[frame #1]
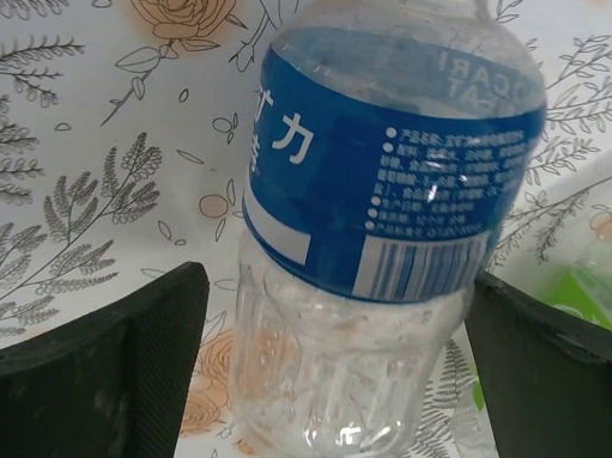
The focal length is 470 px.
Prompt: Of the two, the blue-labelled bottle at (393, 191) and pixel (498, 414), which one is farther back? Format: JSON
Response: {"value": "pixel (498, 414)"}

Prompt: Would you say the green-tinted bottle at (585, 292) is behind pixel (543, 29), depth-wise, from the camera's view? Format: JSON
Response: {"value": true}

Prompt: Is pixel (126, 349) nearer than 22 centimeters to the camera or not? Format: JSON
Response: {"value": true}

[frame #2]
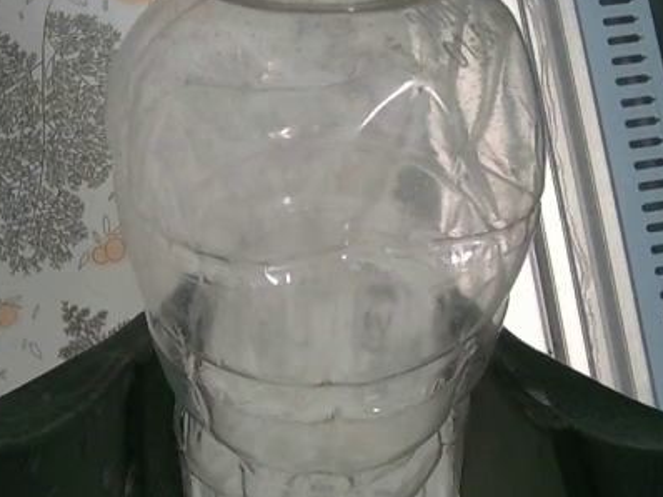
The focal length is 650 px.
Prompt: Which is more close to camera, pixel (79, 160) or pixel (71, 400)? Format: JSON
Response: {"value": "pixel (71, 400)"}

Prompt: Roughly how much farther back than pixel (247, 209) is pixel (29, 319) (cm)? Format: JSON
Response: {"value_cm": 23.6}

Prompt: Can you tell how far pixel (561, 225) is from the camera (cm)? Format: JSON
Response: {"value_cm": 33.1}

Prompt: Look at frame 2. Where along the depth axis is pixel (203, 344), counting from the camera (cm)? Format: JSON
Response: {"value_cm": 8.3}

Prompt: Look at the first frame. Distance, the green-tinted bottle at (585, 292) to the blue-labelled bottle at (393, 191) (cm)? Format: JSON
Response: {"value_cm": 13.1}

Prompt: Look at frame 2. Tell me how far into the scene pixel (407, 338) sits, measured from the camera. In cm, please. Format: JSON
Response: {"value_cm": 7.8}

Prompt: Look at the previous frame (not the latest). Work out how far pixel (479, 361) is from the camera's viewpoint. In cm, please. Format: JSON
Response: {"value_cm": 12.6}

